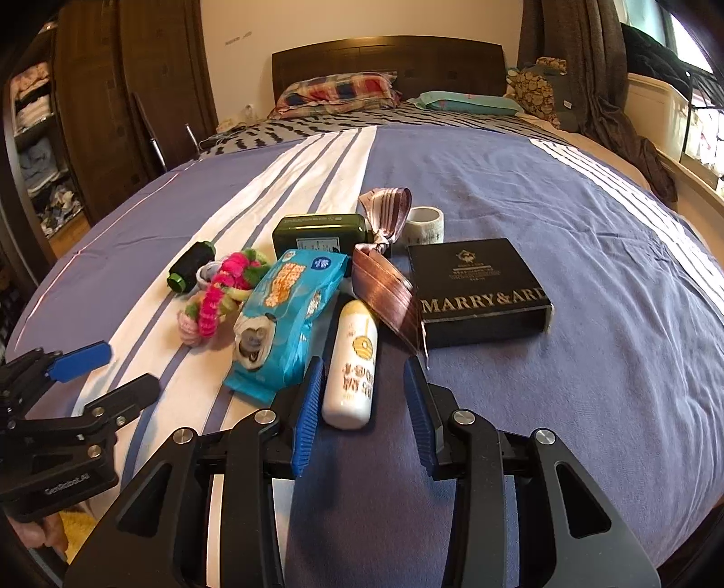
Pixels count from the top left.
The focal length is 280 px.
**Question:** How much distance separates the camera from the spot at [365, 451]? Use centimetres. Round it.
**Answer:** About 10 centimetres

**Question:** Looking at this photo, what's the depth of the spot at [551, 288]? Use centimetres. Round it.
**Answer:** About 16 centimetres

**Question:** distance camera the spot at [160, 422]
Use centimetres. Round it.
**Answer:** About 11 centimetres

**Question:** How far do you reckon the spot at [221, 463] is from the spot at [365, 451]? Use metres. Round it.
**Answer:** About 0.06 metres

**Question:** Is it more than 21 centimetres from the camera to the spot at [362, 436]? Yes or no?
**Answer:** No

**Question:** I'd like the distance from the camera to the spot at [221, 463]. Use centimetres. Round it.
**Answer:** About 6 centimetres

